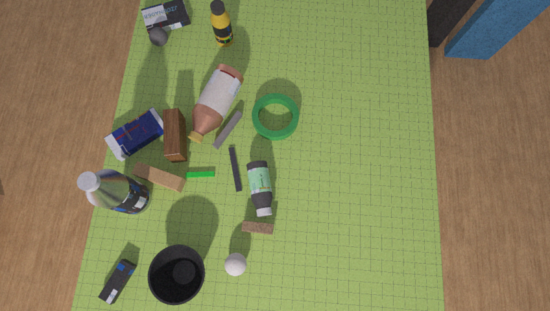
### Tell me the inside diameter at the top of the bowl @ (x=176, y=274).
roughly 4 in

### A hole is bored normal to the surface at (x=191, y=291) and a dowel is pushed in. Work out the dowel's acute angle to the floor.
roughly 26°

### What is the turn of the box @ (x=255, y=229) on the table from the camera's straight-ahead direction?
roughly 84°

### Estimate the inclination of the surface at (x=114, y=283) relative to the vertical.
roughly 90°

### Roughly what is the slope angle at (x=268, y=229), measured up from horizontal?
roughly 1°

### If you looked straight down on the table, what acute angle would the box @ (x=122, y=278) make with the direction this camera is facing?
roughly 27°

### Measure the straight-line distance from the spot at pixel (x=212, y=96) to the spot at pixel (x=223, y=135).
roughly 3 in

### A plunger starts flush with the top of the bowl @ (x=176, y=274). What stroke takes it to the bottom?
roughly 2 in

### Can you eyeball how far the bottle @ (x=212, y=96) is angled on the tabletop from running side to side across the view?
roughly 66°

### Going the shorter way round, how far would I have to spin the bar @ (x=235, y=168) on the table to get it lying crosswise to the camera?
roughly 78°

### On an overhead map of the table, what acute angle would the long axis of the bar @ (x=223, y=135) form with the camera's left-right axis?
roughly 57°

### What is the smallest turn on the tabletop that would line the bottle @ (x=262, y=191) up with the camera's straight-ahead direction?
roughly 10°

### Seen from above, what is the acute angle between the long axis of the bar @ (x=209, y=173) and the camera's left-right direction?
roughly 2°

